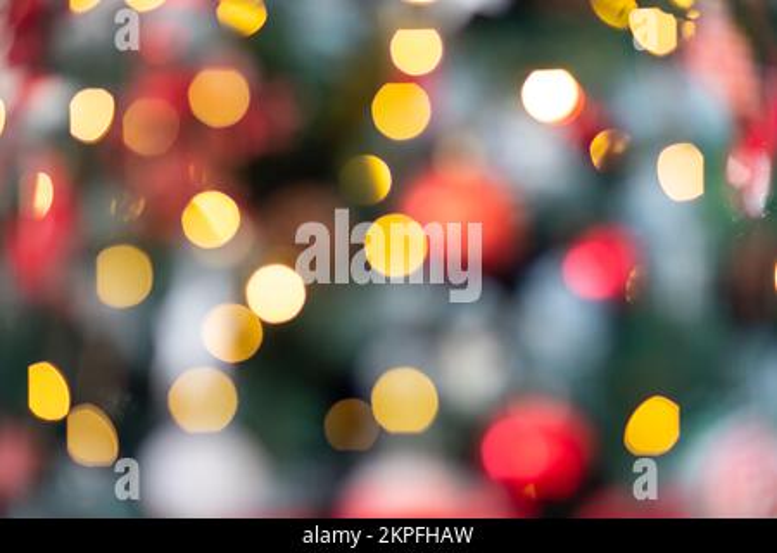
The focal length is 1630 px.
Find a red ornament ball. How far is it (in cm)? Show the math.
Pixel: (468, 208)
Opposite edges: (418, 177), (520, 242)
Span in pixels = √((520 − 418)² + (242 − 177)²) = 121 px
Real span ≈ 7.0 cm
Distance from the camera = focal length × real span / span in pixels = 1630 × 7.0 / 121 = 94.3 cm
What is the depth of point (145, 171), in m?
0.948
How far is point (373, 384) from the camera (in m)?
0.947
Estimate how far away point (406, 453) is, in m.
0.948
